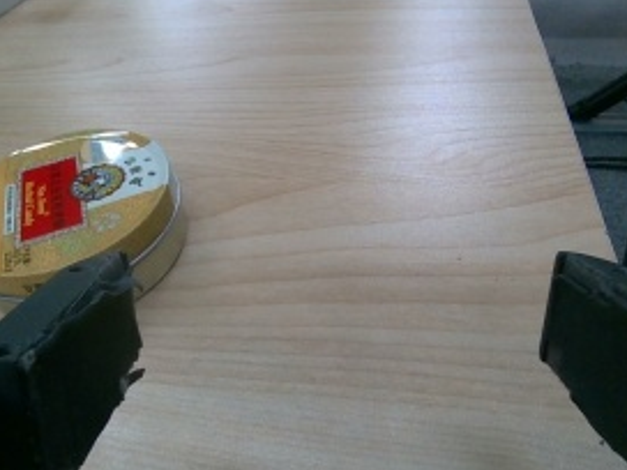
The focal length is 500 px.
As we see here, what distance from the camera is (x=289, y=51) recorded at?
0.26 meters

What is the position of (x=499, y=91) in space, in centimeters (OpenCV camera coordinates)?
(8.0, -6.2, 22.0)

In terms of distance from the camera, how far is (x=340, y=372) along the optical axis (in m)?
0.13

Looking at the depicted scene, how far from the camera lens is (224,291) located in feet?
0.50

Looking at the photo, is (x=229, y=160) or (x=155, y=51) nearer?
(x=229, y=160)

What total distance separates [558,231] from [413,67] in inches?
4.52

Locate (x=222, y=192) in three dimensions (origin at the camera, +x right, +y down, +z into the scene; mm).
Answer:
(-34, -16, 185)

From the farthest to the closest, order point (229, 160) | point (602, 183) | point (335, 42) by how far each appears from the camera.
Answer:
point (602, 183) > point (335, 42) > point (229, 160)

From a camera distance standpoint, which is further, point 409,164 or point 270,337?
point 409,164

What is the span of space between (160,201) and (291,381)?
0.214ft

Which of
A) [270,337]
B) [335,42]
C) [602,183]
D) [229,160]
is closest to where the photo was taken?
[270,337]

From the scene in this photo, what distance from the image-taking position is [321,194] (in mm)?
180

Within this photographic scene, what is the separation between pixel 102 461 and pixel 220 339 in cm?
4.2

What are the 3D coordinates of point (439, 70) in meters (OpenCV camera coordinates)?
(0.058, -0.076, 0.235)

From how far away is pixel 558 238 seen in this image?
0.16 meters

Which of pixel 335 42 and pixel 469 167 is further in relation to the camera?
pixel 335 42

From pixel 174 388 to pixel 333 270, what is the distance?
0.06 m

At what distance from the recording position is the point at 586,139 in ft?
3.83

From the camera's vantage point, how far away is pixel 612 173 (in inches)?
42.56

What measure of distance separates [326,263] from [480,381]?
57mm

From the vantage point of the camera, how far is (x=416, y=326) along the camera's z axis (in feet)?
0.46

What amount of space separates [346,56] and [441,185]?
0.345 feet

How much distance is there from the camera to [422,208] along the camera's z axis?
0.17 m
